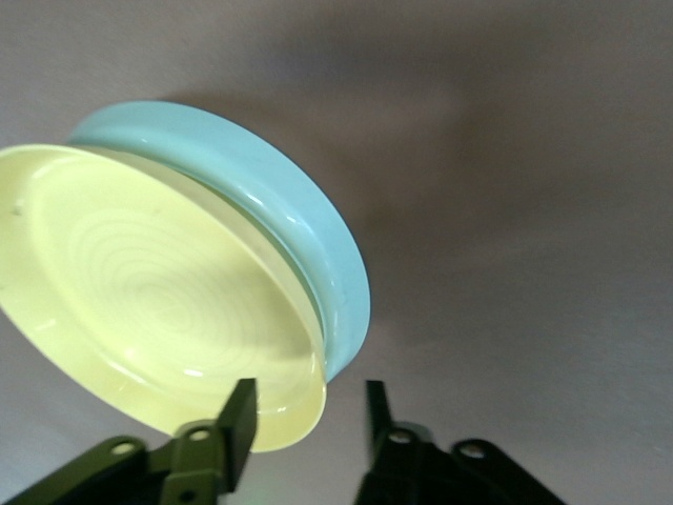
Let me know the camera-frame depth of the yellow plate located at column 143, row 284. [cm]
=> 18.4
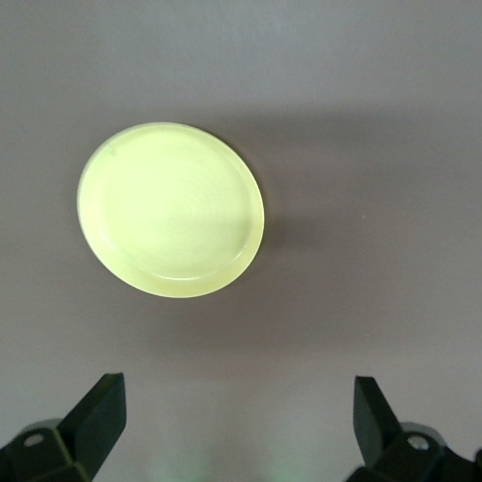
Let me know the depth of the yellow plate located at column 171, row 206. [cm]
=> 40.1
